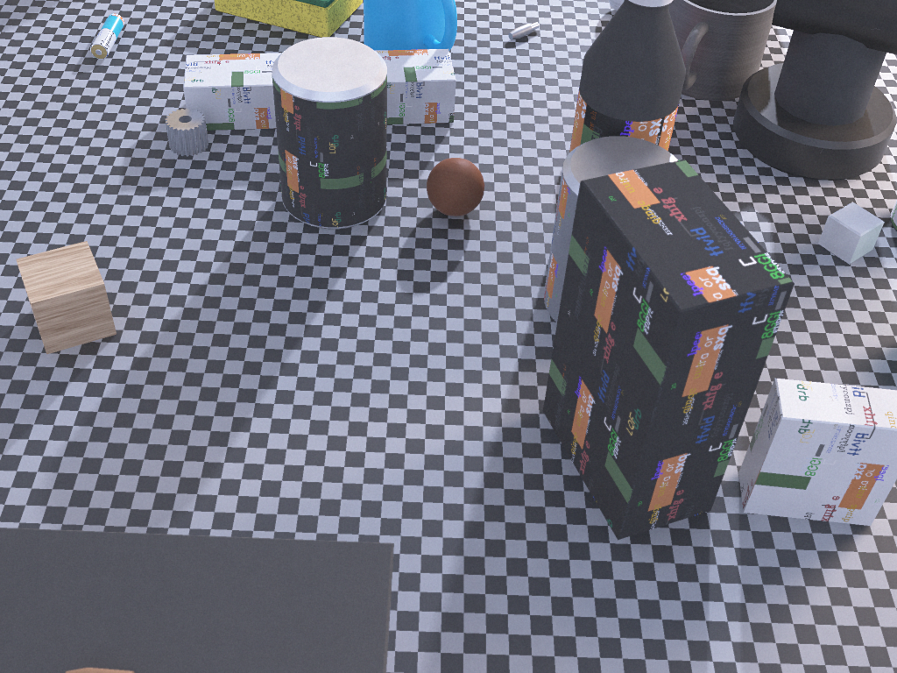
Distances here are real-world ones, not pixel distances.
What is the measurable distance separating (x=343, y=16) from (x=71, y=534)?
63.0 centimetres

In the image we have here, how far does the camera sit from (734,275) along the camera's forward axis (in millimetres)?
476

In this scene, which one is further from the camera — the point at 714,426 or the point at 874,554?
the point at 874,554

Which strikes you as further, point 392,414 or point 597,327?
point 392,414

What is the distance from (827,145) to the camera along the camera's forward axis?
2.598 ft

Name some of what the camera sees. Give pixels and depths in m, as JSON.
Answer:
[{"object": "ball", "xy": [455, 187], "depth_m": 0.736}, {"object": "gear", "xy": [187, 131], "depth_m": 0.788}]

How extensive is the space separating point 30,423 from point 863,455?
0.455 meters

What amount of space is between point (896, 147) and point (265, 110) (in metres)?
0.492

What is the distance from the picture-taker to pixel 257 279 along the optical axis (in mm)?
710

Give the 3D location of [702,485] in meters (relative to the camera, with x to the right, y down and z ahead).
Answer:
(0.134, 0.079, 0.572)

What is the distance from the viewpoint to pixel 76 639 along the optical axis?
1.290 ft

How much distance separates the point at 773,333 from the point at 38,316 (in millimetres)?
412

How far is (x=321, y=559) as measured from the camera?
16.59 inches

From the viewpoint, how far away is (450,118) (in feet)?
2.769

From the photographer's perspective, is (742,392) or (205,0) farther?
(205,0)

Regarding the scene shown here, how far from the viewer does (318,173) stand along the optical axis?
712mm

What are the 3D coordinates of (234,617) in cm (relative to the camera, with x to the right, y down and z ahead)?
(-8.0, 10.4, 40.2)

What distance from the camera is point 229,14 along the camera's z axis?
94.9 cm
